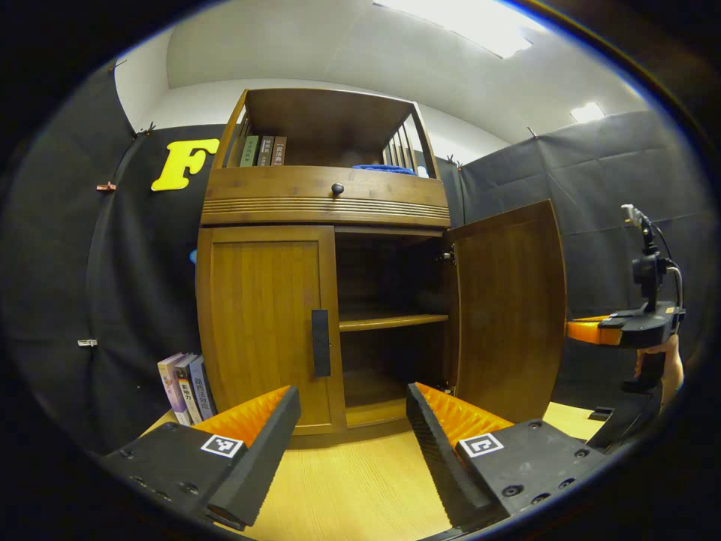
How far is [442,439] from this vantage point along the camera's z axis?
75mm

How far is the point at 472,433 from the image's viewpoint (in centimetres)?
7.5

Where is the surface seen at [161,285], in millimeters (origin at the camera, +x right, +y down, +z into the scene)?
(-786, 64, 714)

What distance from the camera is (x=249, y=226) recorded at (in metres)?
0.441

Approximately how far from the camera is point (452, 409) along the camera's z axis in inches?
4.05

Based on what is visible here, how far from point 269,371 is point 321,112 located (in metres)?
0.946

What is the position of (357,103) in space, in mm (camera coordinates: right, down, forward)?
(-1, -686, 672)

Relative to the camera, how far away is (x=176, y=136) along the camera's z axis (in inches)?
29.65

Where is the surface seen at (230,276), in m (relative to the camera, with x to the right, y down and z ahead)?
(-0.254, 0.012, 0.421)

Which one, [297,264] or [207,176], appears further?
[207,176]

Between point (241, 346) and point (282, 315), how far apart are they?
0.377 feet

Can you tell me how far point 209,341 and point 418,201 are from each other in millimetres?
586

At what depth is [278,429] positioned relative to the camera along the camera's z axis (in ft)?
0.305

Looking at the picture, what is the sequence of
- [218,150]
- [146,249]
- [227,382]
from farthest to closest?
[146,249], [218,150], [227,382]

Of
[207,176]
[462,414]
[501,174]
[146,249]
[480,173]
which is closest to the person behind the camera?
[462,414]

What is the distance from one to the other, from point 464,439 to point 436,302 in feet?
1.877

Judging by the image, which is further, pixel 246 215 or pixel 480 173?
pixel 480 173

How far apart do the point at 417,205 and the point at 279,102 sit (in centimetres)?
65.2

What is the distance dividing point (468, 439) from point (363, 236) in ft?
1.713

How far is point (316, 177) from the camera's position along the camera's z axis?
49.6 cm

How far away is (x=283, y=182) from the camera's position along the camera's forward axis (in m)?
0.474

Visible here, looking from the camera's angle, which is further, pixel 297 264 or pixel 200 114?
pixel 200 114

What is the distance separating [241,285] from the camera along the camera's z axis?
0.427 m
